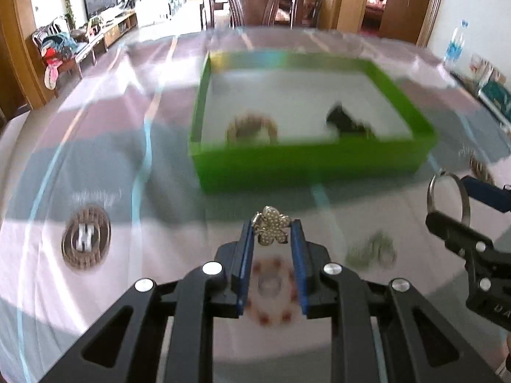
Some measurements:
Left/right direction to push the round emblem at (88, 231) to the silver charm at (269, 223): right.
In image terms, the vertical direction the round emblem must move to reach the green tray at (222, 166) is up.
Carrying the round emblem to the green tray at (222, 166) means a horizontal move to the right in the frame.
Pushing the silver charm to the green tray at (222, 166) moves it, in depth from the camera, farther
depth from camera, the round emblem vs the silver charm: farther
